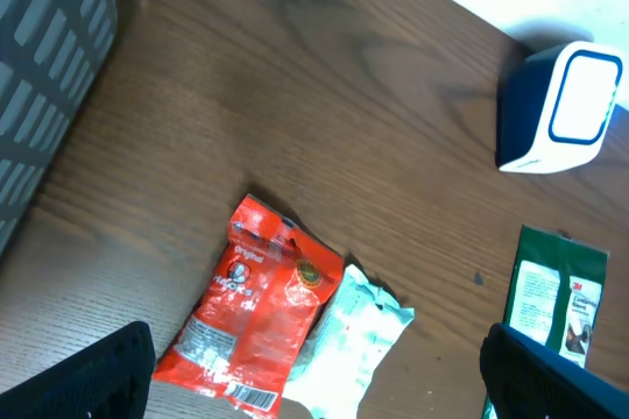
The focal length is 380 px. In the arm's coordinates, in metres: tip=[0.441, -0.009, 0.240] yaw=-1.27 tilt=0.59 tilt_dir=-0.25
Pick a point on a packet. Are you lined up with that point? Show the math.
Packet: pixel (231, 356)
Spot straight below the gripper: (221, 261)
Error right in the image ~ 0.009 m
Error up in the image ~ -0.074 m
Image right, in the arm's axes = (cos(yaw), sin(yaw)) = (cos(-1.27), sin(-1.27)) = (0.296, -0.955)
Image up, in the arm's axes = (-sin(yaw), cos(yaw)) = (0.955, 0.296)
Move = error right * image right + error up * image up = 0.009 * (0.296, -0.955) + (-0.074) * (0.955, 0.296) = (-0.068, -0.030) m
New position = tip + move = (0.441, -0.009) + (-0.068, -0.030) = (0.373, -0.039) m
Distance to move = sqrt((-0.068)**2 + (-0.030)**2) = 0.074 m
Lined up (within 0.02 m)? 0.074 >= 0.02, so no
